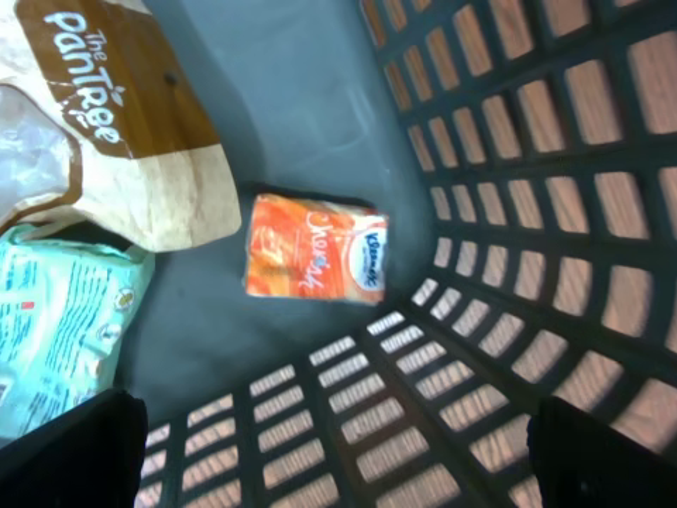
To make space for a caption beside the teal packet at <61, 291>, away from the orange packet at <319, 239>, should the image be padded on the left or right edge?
left
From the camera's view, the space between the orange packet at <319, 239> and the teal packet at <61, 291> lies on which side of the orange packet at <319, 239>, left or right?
left
